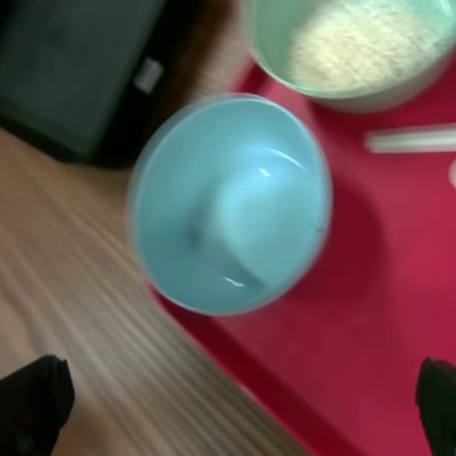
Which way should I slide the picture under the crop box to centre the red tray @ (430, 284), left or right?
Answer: left
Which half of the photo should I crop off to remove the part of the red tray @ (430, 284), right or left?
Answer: right
